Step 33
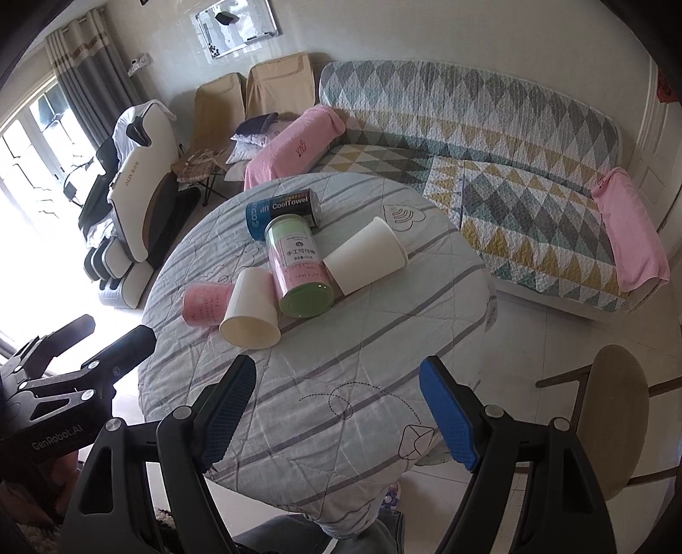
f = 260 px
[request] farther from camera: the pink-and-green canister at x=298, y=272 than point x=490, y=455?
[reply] yes
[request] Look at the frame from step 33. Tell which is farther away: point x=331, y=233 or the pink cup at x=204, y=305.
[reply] point x=331, y=233
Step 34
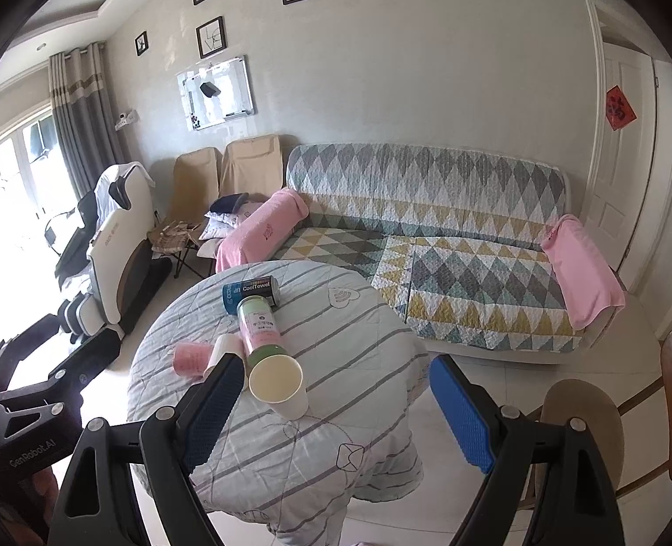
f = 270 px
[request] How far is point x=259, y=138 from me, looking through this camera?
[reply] 158.0 cm
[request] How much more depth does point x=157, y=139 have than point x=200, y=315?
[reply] 127.5 cm
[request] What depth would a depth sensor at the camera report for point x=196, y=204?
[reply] 192.7 cm
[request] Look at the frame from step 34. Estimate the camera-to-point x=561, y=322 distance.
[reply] 79.9 cm
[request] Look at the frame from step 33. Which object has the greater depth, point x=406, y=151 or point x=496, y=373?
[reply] point x=406, y=151
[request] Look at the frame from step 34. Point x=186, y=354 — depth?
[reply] 40.6 cm
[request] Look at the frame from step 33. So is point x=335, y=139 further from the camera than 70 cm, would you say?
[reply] yes
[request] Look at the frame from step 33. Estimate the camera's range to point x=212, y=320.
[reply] 32.4 cm
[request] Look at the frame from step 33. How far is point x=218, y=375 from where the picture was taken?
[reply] 31.5 cm
